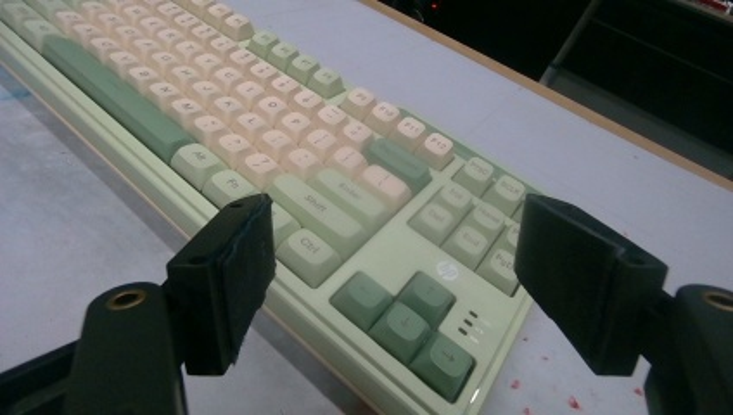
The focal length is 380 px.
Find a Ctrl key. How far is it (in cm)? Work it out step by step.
Pixel: (303, 253)
Edge pixels: (289, 238), (327, 276)
Size in pixels = sqrt((327 - 289)^2 + (276 - 238)^2) = 54 px
Actual size ≈ 2.2 cm
Distance from the camera = focal length * actual size / size in pixels = 380 * 2.2 / 54 = 15.5 cm
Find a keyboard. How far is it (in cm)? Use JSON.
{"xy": [222, 118], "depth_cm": 20.1}
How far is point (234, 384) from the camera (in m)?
0.137
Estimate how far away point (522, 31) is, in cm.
152.2
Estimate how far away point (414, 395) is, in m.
0.128
